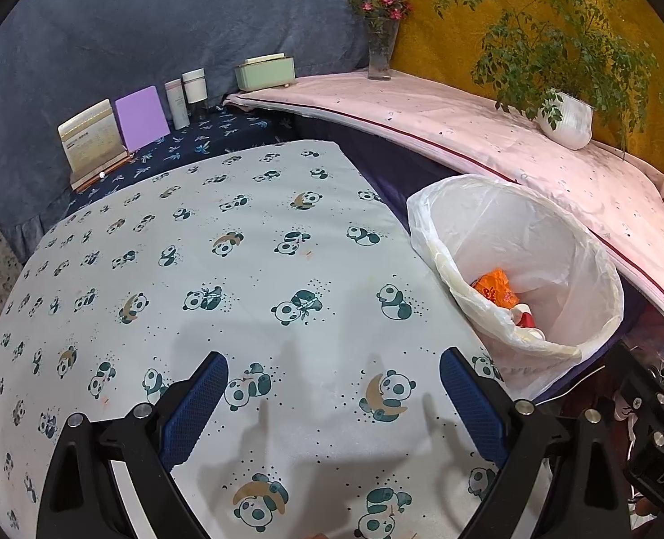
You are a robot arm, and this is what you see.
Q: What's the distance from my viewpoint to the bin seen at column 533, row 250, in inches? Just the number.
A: 12.5
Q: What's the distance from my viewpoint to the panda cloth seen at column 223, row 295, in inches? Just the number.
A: 8.5
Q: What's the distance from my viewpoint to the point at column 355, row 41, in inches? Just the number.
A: 35.6
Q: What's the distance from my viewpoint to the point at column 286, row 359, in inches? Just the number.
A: 6.9
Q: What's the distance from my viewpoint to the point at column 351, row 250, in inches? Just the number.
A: 9.5
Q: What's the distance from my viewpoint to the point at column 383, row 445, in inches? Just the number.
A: 5.2
